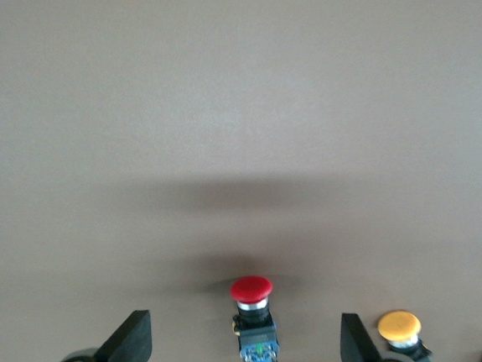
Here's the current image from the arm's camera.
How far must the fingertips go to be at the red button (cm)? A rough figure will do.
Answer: about 13 cm
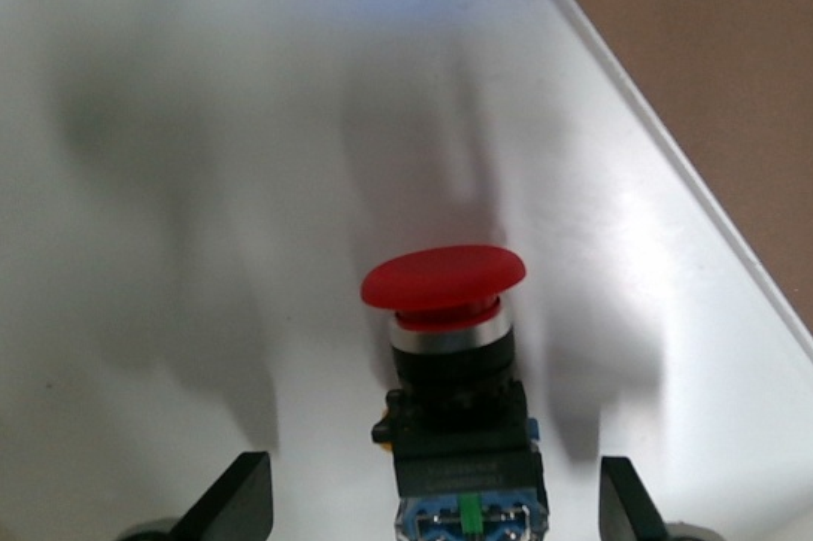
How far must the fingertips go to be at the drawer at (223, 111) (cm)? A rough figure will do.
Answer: about 12 cm
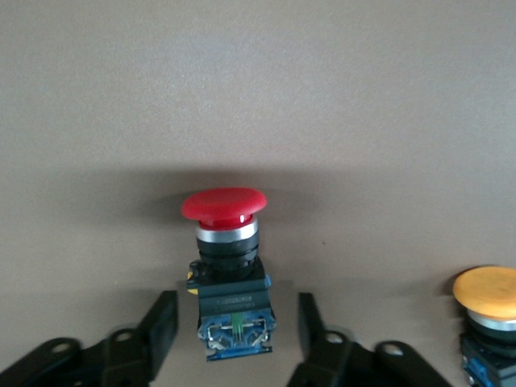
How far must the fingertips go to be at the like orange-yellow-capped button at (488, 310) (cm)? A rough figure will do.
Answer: about 12 cm
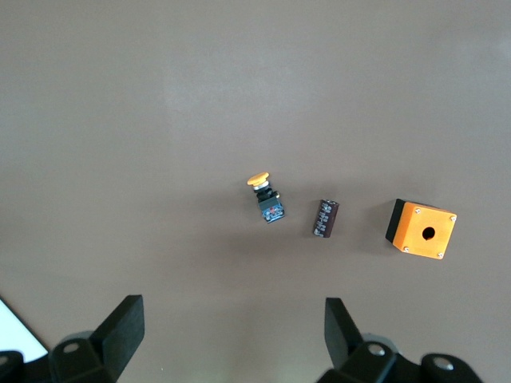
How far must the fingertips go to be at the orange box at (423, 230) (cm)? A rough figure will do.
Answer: about 44 cm
